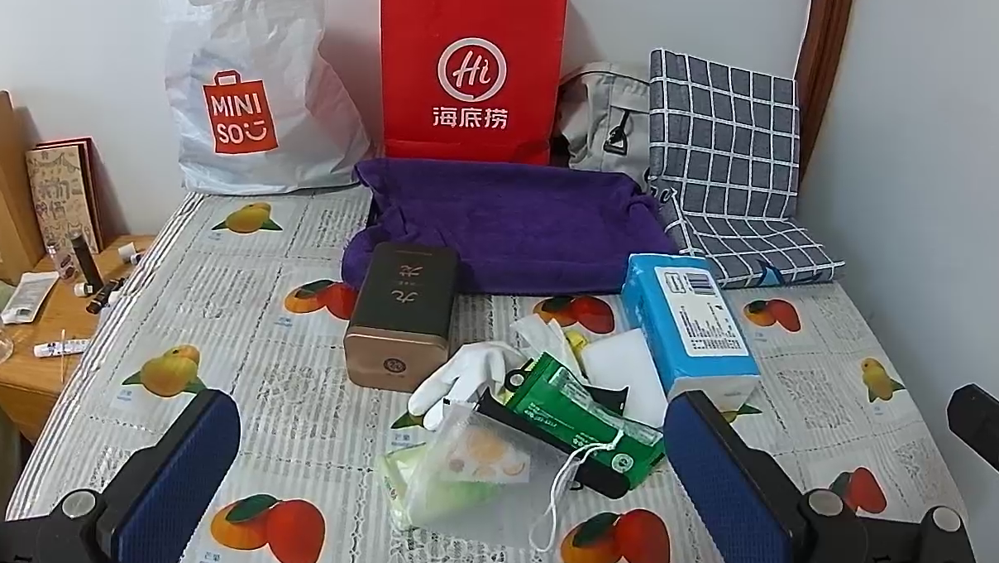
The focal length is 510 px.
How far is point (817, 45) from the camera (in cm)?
65.6
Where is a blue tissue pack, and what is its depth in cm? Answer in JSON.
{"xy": [675, 303], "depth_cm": 42.4}
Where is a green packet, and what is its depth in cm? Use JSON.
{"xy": [551, 396], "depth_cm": 33.7}
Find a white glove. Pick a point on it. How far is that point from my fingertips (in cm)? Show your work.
Where the fingertips would meet: at (452, 381), depth ~ 13.1 cm
White glove: at (477, 367), depth ~ 37.0 cm
Ahead = object depth - fingertip depth = 37.0 - 13.1 = 23.9 cm
Right of the fingertips ~ 1.8 cm
Down from the fingertips ~ 5.3 cm
Total distance = sqrt(ahead**2 + right**2 + down**2) = sqrt(23.9**2 + 1.8**2 + 5.3**2) = 24.5 cm
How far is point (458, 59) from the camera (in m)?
0.598
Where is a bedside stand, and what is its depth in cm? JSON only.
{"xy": [31, 377], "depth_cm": 53.6}
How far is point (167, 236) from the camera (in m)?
0.553
